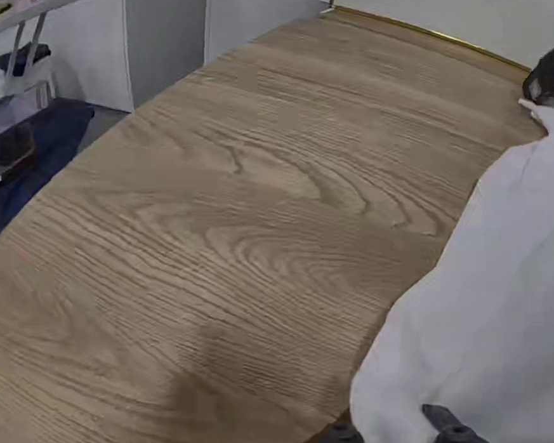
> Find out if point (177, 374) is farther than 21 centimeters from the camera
no
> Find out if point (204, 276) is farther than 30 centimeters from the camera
no
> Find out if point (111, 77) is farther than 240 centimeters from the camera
no
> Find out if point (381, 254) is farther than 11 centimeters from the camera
yes
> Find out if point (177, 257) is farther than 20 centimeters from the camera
no
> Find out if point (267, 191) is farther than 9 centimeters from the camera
yes
